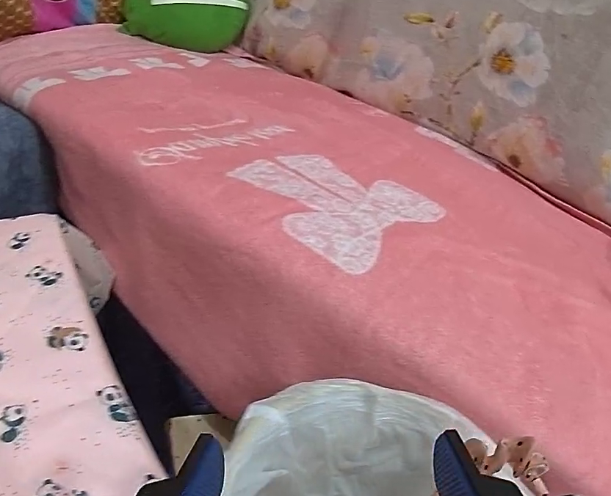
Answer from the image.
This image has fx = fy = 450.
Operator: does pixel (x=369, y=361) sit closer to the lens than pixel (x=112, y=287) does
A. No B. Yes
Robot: B.
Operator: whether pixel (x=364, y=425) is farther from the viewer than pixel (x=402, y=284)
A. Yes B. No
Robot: B.
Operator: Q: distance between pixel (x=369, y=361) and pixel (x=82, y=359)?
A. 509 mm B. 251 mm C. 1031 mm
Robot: B.
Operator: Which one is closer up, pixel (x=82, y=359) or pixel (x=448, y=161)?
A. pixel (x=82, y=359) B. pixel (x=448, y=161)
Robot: A.
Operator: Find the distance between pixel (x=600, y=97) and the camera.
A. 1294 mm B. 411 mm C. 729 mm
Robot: C.
